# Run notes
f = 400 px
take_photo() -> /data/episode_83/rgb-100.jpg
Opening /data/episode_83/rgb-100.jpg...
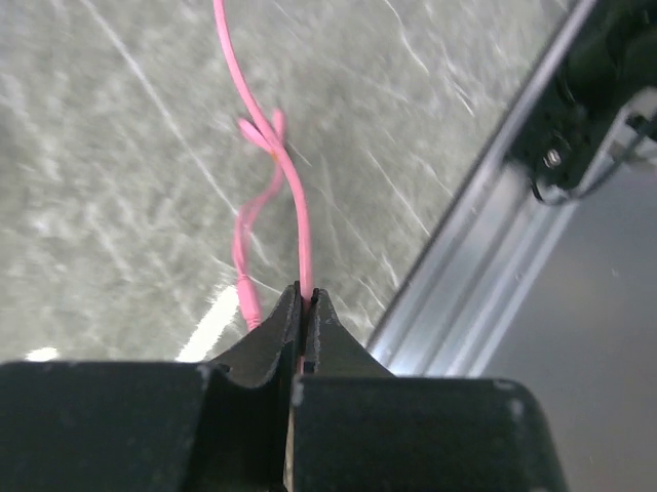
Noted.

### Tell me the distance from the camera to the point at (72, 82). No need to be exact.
362 mm

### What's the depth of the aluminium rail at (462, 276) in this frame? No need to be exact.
345 mm

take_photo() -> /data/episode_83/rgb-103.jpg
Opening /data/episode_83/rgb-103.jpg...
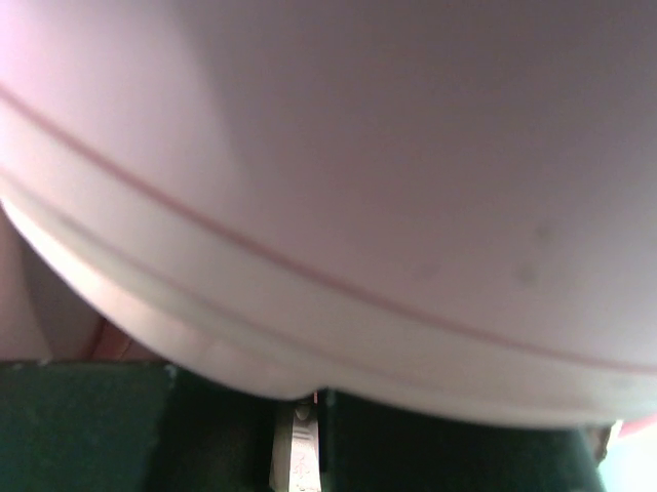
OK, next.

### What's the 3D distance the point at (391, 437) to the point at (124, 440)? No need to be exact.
21 mm

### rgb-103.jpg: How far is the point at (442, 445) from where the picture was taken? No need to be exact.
32 mm

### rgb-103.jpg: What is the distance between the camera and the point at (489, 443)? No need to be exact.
32 mm

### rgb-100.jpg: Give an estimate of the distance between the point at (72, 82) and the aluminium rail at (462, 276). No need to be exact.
390 mm

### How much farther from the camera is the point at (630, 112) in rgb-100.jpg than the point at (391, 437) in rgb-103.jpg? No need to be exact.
319 mm

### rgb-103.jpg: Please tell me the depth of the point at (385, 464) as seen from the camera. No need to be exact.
31 mm

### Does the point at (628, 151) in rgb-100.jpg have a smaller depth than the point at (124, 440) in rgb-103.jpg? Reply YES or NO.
NO

